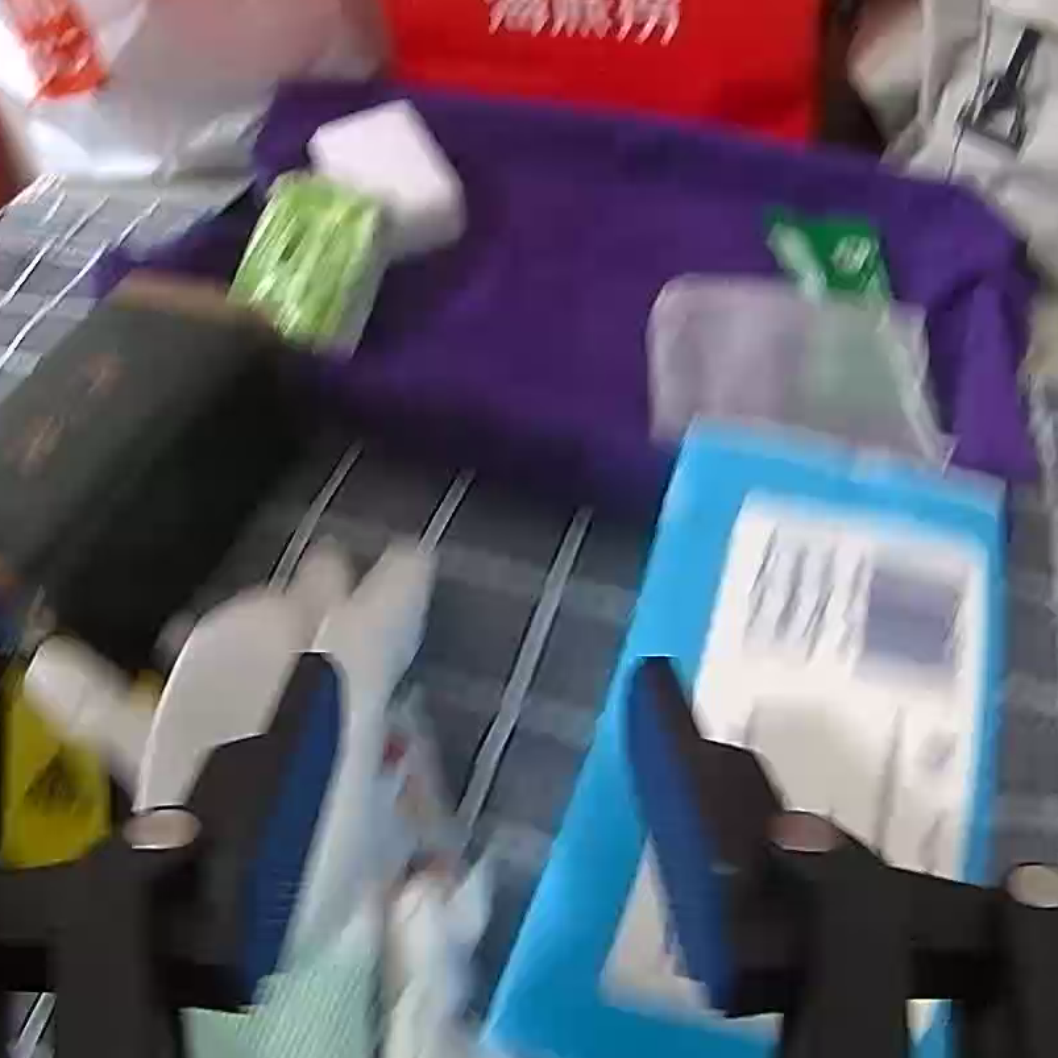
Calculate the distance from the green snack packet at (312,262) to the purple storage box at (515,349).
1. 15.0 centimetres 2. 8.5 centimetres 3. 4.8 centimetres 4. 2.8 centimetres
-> 2.
